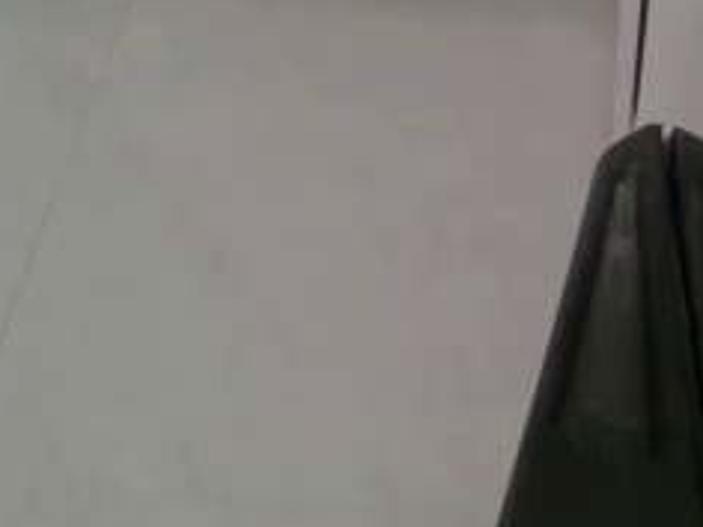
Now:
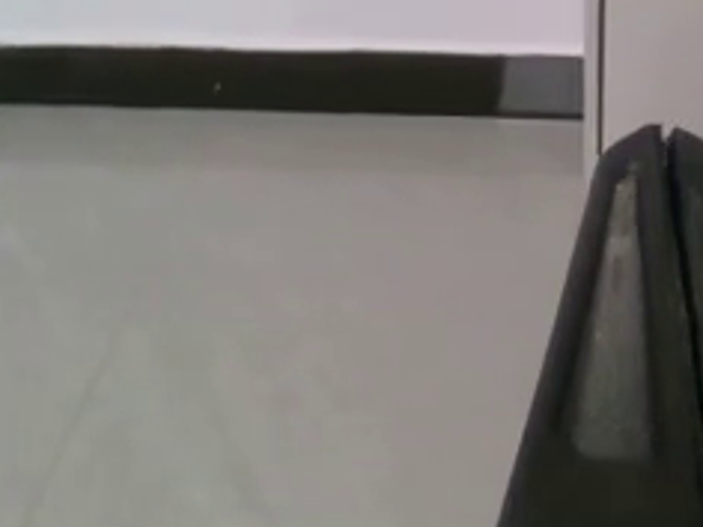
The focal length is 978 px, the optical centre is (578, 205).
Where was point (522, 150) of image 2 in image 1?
[532, 1]
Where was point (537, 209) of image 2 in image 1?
[549, 91]
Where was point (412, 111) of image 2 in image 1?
out of view
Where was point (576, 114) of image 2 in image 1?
out of view
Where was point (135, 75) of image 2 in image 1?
out of view
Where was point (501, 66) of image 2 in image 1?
out of view
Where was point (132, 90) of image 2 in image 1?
out of view
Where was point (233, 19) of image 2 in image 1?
out of view
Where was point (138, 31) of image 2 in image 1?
out of view
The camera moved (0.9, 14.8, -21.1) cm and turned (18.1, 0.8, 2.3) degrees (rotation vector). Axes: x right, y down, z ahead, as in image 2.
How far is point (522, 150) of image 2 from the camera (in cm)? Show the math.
Match in image 1: (532, 1)
Lens distortion: small
With the camera's turn undone = (532, 1) rotated by (-18.1, -0.8, -2.3) degrees = (517, 315)
Shift in y = 315 - 150 = 165 px
Pixels from centre = 315 - 205 = 110 px
Depth = (focal length × move down - pixels from centre × move ahead) / shift = (978 × 14.8 - 110 × (-21.1)) / 165 = (14474.4 - (-2321)) / 165 = 16795.4 / 165 = 101.8 cm
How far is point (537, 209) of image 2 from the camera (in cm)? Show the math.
Match in image 1: (549, 91)
Lens distortion: small
With the camera's turn undone = (549, 91) rotated by (-18.1, -0.8, -2.3) degrees = (536, 405)
Shift in y = 405 - 209 = 196 px
Pixels from centre = 405 - 205 = 200 px
Depth = (focal length × move down - pixels from centre × move ahead) / shift = (978 × 14.8 - 200 × (-21.1)) / 196 = (14474.4 - (-4220)) / 196 = 18694.4 / 196 = 95.4 cm
